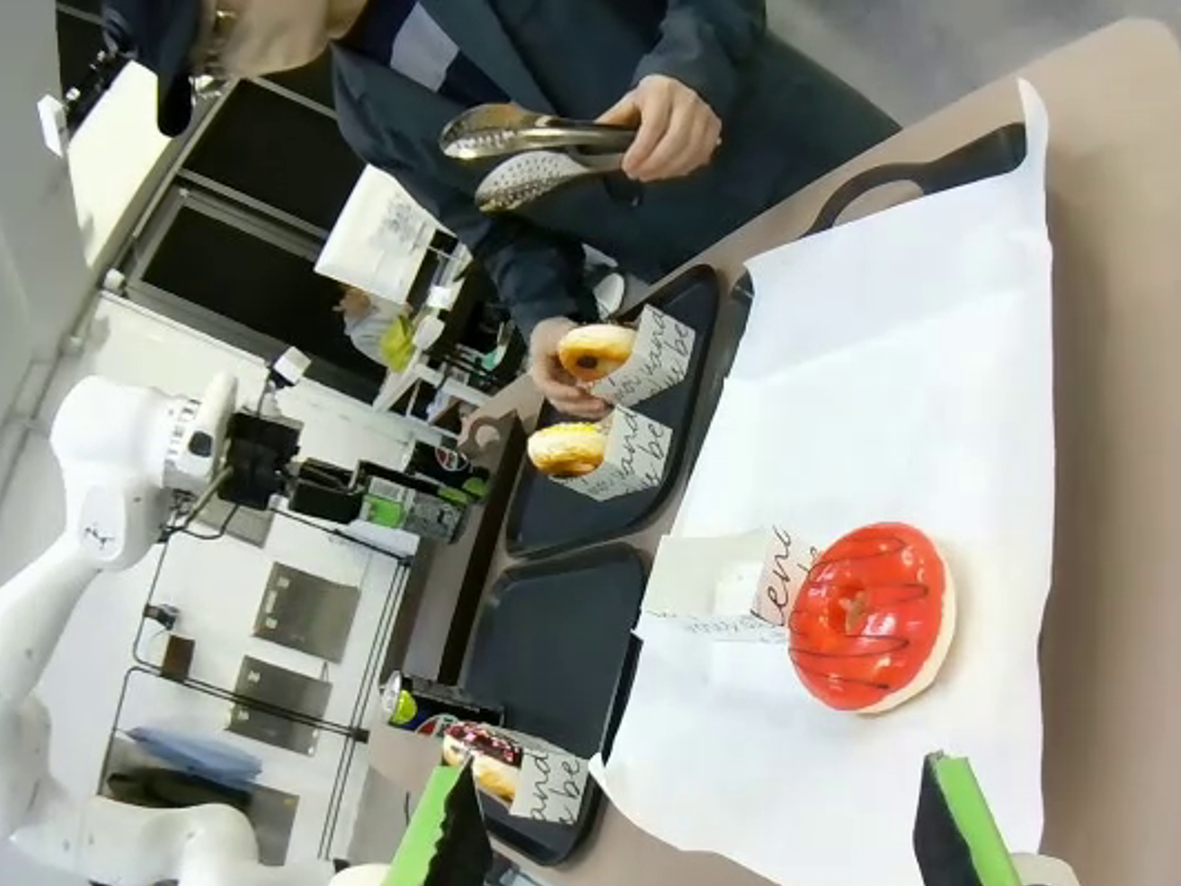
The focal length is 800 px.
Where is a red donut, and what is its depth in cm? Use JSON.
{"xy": [875, 611], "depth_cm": 36.0}
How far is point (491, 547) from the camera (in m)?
0.95
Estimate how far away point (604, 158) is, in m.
0.53
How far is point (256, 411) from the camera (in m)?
0.63
